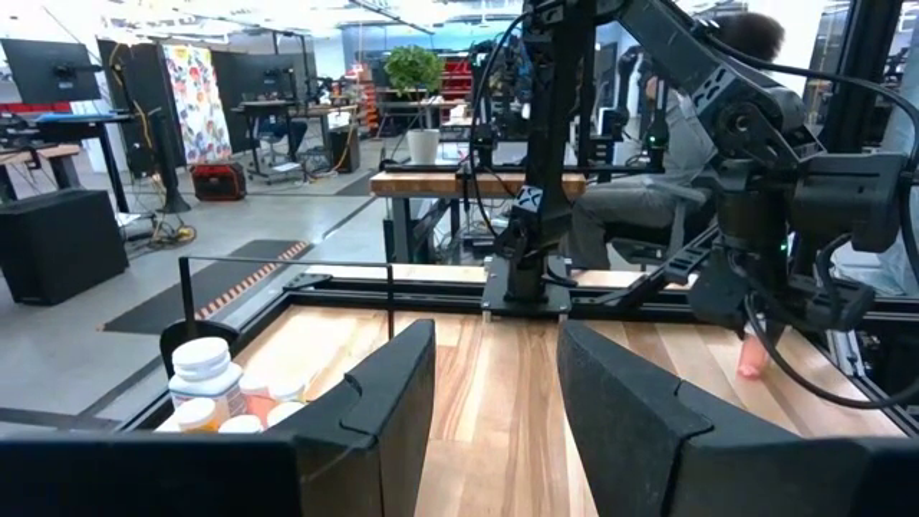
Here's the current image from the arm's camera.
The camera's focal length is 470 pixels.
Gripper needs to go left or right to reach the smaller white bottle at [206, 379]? I'd say left.
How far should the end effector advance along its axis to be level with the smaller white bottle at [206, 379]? Around 212 millimeters forward.
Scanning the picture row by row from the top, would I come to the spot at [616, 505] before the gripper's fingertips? No.
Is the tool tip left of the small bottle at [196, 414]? No.
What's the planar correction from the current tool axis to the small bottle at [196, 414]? The gripper should go 206 millimeters left and 165 millimeters down.
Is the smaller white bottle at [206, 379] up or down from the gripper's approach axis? Move the gripper down.
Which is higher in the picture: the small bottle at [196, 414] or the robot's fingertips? The robot's fingertips are higher in the picture.
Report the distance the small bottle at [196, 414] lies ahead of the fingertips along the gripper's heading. 182 millimeters from the fingertips.
